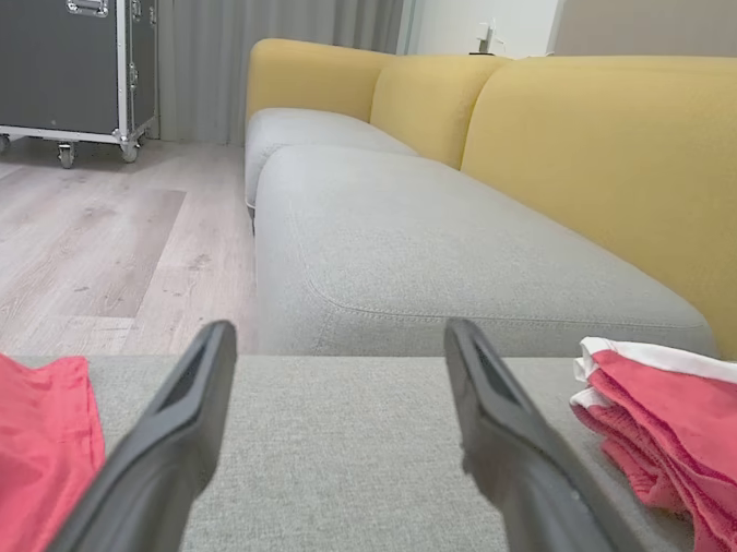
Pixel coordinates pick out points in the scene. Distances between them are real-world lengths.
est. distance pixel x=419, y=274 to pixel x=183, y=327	681 mm
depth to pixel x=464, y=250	724 mm
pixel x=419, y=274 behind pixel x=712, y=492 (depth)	423 mm
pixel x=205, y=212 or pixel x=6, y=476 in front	pixel x=6, y=476
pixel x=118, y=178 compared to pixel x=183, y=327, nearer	pixel x=183, y=327
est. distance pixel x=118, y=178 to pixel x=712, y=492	2395 mm
